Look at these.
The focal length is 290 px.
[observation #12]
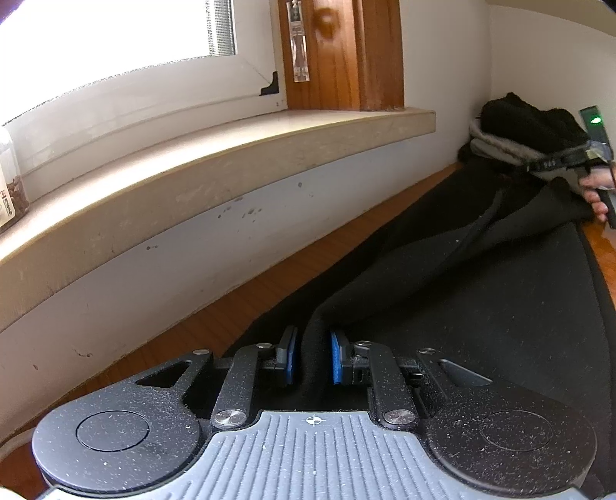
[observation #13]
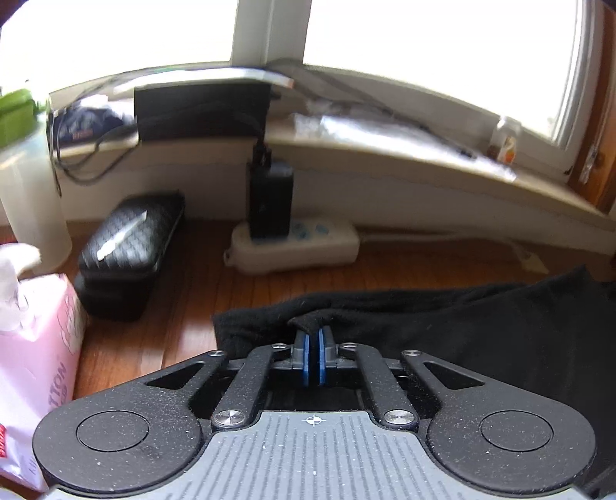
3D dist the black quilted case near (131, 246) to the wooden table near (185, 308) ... 6.8 centimeters
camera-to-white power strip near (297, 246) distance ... 26.8 centimeters
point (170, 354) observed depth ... 18.7 centimeters
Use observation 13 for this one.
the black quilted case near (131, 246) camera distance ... 19.1 centimeters
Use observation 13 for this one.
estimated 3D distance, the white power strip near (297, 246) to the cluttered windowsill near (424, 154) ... 16.9 centimeters
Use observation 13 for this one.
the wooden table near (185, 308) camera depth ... 22.1 centimeters
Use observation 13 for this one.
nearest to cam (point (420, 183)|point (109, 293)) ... point (109, 293)
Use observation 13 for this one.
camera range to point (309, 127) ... 27.0 centimeters
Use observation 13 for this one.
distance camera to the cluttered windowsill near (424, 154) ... 28.0 centimeters
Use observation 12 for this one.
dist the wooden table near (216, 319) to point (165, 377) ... 12.0 centimeters
